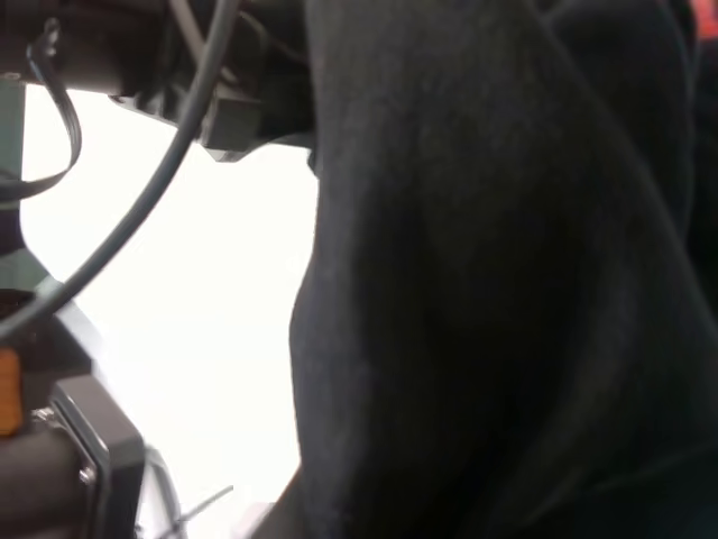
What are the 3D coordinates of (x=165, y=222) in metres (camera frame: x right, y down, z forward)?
(-0.135, -0.036, 0.479)

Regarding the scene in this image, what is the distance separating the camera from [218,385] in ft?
1.465

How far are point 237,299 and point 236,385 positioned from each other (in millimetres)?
56

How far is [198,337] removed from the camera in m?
0.461

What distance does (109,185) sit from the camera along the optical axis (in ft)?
1.765

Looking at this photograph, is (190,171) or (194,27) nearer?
(194,27)

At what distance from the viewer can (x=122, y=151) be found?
20.29 inches

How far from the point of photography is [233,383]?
1.418 ft

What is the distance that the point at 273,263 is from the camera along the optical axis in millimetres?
389

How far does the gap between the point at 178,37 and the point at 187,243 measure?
22.3 centimetres

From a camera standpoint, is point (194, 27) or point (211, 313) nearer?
point (194, 27)

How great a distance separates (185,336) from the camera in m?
0.473

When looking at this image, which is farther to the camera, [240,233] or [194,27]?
[240,233]

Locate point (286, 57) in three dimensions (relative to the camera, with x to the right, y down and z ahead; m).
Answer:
(-0.028, -0.085, 0.268)

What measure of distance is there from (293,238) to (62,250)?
34.1cm

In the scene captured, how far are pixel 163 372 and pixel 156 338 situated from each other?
2.5 cm

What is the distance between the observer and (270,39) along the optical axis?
0.864 feet
